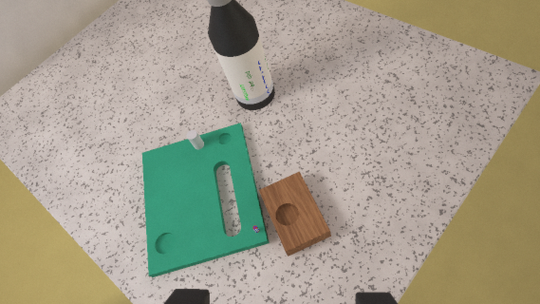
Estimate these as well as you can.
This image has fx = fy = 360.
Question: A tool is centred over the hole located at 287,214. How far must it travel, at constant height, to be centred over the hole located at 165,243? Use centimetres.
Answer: 15.8 cm.

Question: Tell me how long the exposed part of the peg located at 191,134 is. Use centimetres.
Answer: 2.7 cm.

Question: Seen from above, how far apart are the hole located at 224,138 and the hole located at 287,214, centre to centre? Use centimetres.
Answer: 15.3 cm.

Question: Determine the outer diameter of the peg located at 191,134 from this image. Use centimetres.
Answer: 1.5 cm.

